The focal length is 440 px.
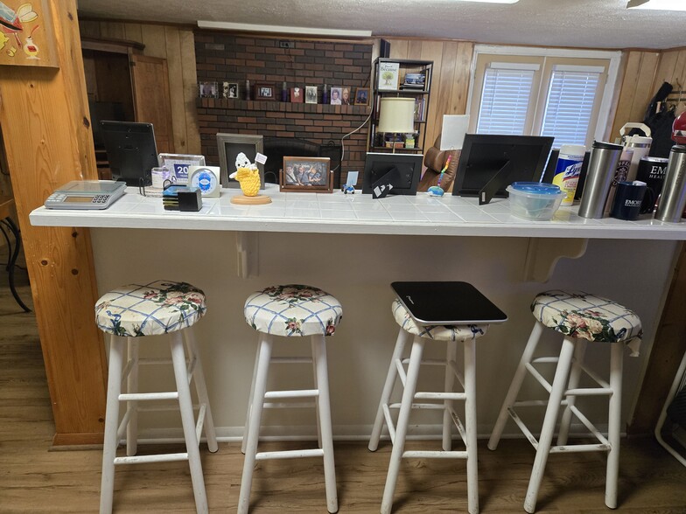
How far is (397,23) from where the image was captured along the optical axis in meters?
4.30

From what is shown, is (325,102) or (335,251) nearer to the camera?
(335,251)

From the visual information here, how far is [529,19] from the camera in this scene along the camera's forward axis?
387cm

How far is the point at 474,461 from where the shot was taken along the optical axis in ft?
4.66

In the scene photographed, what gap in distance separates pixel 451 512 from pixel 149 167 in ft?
5.20

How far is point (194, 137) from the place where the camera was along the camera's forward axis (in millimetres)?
5250

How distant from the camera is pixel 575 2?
320cm

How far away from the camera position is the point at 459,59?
5293 millimetres

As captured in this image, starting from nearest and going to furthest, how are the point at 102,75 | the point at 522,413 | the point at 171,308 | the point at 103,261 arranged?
1. the point at 171,308
2. the point at 103,261
3. the point at 522,413
4. the point at 102,75

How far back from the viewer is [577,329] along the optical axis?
4.41ft

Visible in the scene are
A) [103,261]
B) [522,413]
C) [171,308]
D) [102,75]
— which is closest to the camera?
[171,308]

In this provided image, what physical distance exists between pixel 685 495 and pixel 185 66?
5.46 metres

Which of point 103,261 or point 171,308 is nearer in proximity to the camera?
point 171,308

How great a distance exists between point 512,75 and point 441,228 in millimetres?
5022

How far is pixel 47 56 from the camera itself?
50.5 inches

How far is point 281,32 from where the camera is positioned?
477 cm

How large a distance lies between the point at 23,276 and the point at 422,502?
353cm

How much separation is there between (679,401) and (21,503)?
2418 millimetres

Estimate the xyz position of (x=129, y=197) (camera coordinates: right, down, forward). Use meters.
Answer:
(-0.68, -0.19, 1.40)

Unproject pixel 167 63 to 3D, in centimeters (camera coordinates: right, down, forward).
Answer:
(-197, -218, 493)

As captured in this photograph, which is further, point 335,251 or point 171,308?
point 335,251

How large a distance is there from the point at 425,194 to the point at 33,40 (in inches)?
52.2

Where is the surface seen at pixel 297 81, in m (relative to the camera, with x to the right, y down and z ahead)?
(-0.52, -1.97, 4.93)
